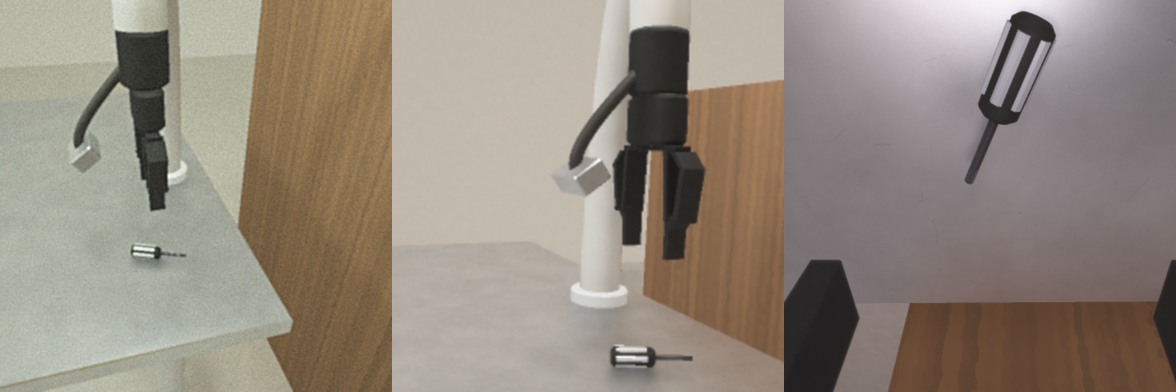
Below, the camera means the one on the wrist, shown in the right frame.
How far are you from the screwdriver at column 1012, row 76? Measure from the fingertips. Roughly 108 mm.
